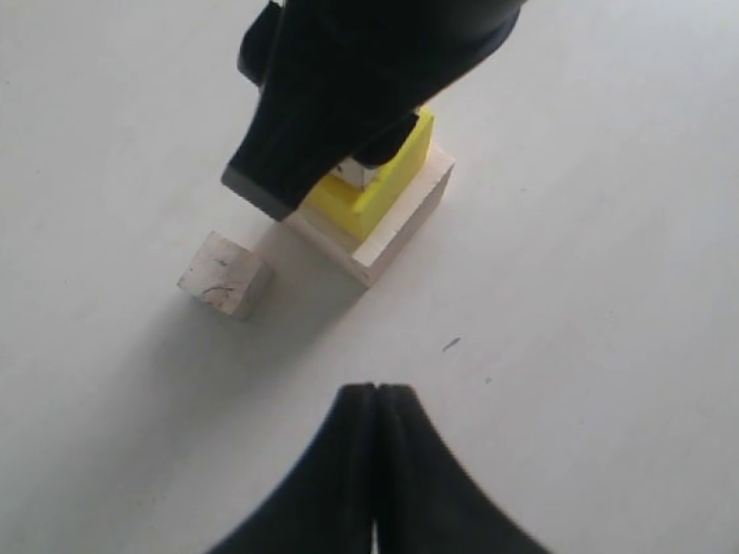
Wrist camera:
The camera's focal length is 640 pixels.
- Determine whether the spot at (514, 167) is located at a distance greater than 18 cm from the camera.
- yes
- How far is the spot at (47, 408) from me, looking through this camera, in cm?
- It's roughly 41 cm from the lens.
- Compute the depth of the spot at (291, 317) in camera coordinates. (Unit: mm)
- That's 422 mm.
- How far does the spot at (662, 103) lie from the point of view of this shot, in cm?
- 44 cm.
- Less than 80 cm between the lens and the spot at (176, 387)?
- yes
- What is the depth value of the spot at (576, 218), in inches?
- The camera is 17 in from the spot at (576, 218).
